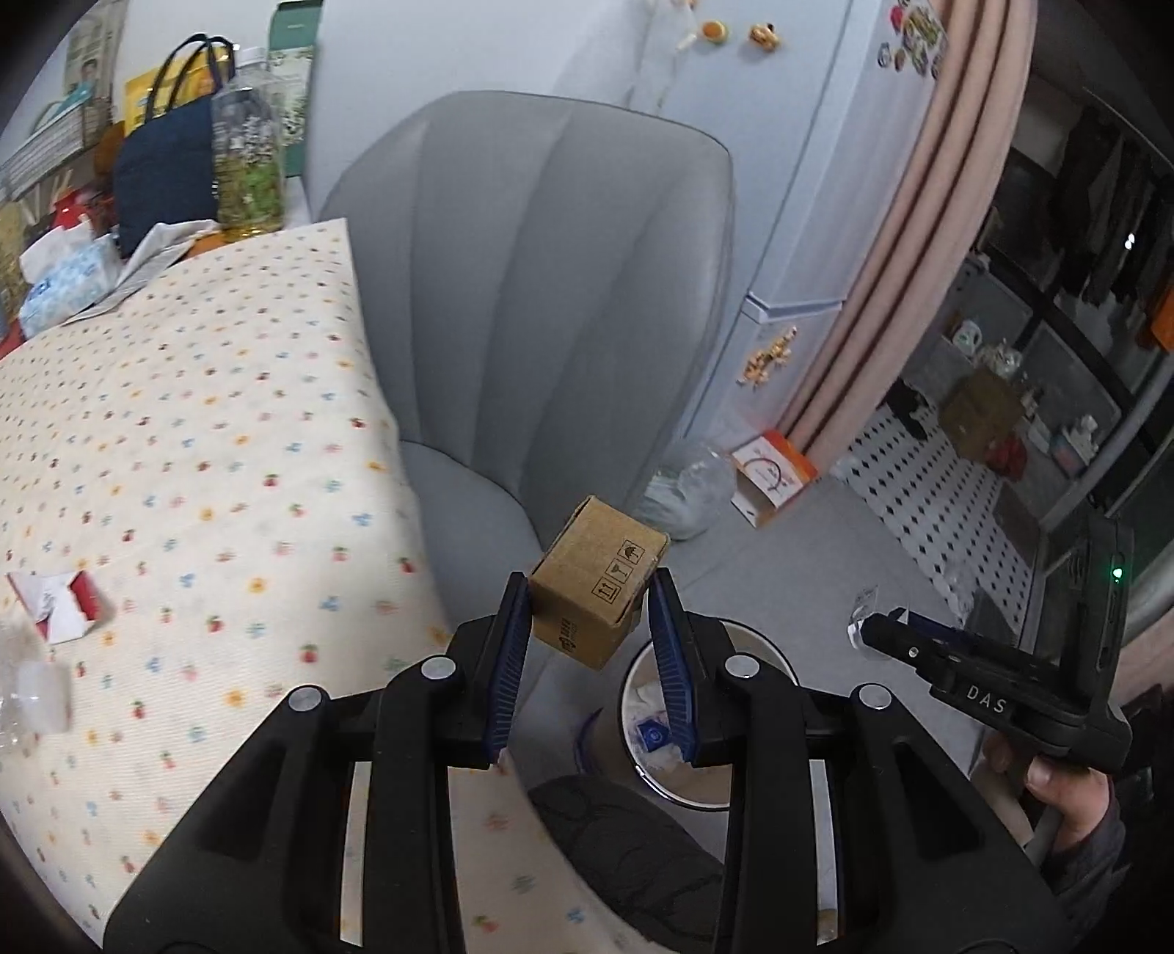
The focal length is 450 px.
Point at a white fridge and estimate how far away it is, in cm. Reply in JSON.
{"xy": [821, 117], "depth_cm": 51.8}
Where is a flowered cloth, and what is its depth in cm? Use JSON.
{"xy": [202, 445], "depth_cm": 17.3}
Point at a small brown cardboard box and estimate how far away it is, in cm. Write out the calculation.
Position in the image: (588, 584)
Opposite edges: (545, 555), (638, 607)
Apparent size = sqrt((638 - 545)^2 + (607 - 555)^2) = 107 px
True size: about 2.8 cm
Depth = focal length * true size / apparent size = 450 * 2.8 / 107 = 11.8 cm
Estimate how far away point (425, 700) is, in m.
0.065
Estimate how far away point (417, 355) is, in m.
0.517
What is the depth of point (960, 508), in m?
1.504
